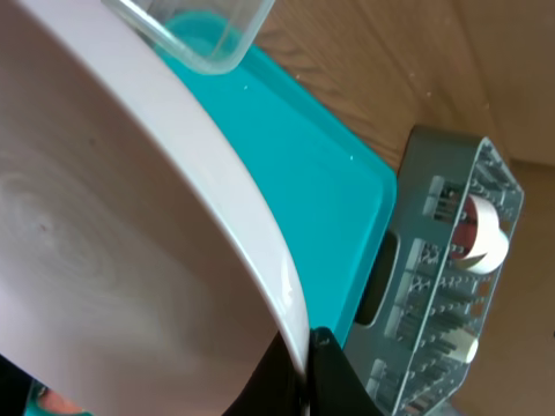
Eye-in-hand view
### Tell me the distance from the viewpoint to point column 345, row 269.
Close to 51.2 cm.

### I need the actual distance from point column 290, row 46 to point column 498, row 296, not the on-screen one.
roughly 103.2 cm

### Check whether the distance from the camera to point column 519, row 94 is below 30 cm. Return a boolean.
False

